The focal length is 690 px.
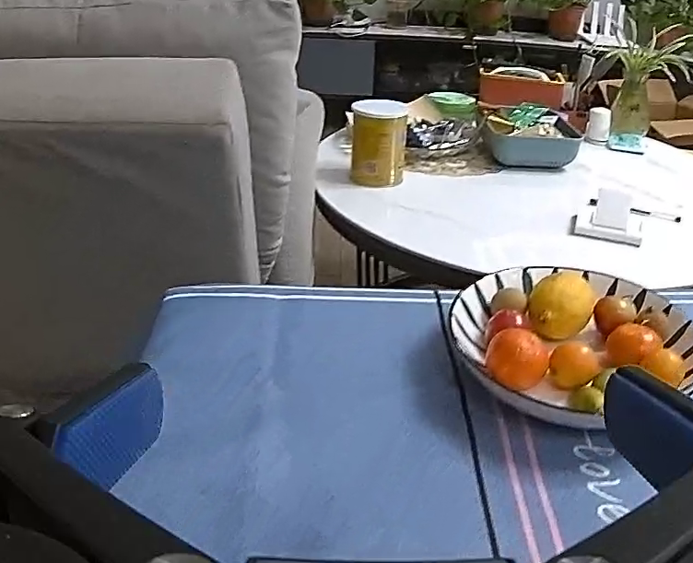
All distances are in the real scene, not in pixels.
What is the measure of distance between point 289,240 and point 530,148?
487 mm

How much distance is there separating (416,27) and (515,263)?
72.34 inches

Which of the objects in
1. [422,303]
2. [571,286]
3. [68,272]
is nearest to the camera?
[571,286]

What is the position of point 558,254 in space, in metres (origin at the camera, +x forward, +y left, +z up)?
(0.866, -0.274, 0.032)

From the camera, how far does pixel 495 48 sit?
2397 millimetres

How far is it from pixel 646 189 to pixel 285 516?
0.957 meters

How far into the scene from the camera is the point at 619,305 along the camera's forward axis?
46.6 cm

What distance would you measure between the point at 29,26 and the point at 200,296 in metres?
0.285

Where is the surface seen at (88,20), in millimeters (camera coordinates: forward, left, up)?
(541, 228, 221)

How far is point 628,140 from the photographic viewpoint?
127.3cm

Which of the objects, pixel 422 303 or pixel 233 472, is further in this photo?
pixel 422 303

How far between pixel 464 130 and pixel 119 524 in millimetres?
1198

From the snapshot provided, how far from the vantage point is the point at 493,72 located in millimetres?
1335

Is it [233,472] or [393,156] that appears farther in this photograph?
[393,156]

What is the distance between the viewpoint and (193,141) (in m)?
0.502

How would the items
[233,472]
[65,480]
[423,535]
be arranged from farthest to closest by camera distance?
1. [233,472]
2. [423,535]
3. [65,480]

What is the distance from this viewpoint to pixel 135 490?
0.347 m

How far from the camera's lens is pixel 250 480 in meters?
0.362

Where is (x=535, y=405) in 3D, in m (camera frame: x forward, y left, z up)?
(0.381, -0.107, -0.072)

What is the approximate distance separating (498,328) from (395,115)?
2.025ft

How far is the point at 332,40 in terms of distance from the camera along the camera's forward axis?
2.371m

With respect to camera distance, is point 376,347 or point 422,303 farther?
point 422,303

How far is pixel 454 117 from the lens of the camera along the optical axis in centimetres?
125.1
